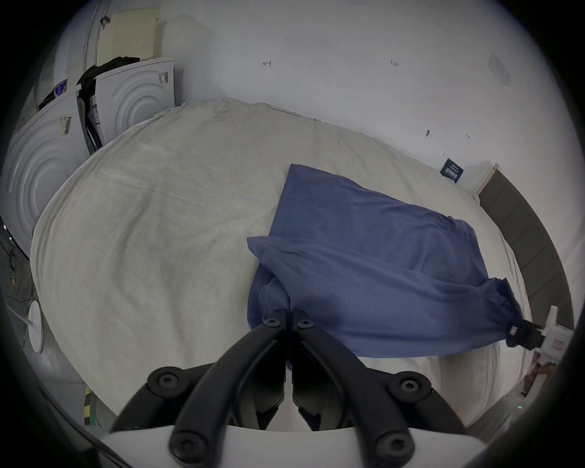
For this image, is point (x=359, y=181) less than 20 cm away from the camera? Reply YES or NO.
NO.
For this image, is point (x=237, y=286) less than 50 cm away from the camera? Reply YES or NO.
YES.
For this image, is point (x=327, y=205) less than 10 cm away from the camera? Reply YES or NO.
NO.
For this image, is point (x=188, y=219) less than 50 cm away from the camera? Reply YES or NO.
YES.
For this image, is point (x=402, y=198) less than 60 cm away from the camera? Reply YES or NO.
YES.
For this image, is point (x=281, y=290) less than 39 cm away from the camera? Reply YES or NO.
YES.
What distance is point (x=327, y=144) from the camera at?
49.4 cm.
